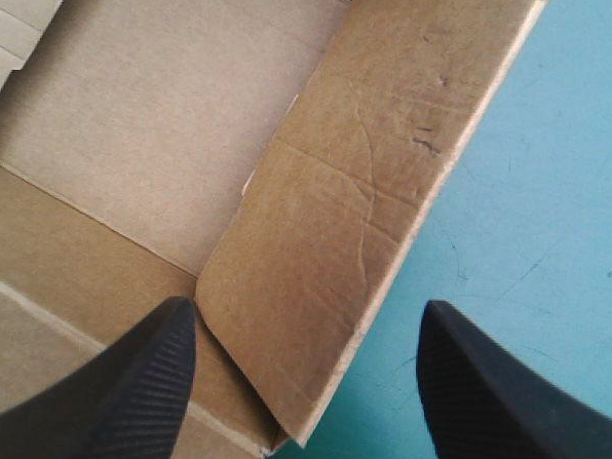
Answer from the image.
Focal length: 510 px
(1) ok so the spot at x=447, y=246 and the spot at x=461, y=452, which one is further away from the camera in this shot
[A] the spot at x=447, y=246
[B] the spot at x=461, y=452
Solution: [A] the spot at x=447, y=246
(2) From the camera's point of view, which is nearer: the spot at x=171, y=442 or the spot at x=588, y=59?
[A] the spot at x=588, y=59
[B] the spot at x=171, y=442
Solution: [B] the spot at x=171, y=442
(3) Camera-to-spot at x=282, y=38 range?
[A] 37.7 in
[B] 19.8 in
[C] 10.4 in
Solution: [C] 10.4 in
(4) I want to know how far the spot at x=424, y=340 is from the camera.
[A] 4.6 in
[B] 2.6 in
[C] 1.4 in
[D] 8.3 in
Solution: [A] 4.6 in
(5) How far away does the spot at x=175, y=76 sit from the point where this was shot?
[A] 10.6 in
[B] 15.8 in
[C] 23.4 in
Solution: [A] 10.6 in
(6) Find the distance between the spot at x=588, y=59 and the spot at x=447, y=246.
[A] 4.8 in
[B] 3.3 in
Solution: [A] 4.8 in
